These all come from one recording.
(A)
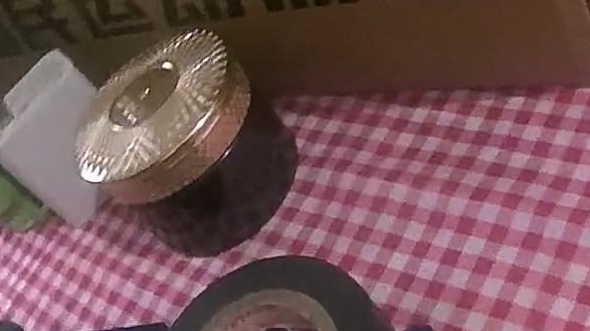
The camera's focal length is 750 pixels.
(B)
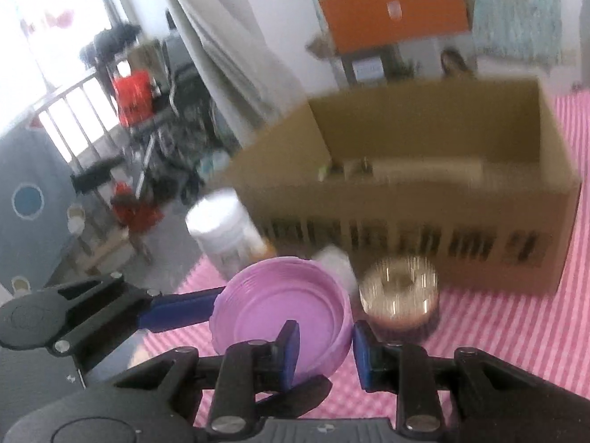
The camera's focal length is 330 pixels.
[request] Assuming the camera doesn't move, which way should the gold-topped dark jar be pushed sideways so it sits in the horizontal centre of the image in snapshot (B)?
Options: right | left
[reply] left
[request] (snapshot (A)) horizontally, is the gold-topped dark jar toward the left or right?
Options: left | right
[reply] left
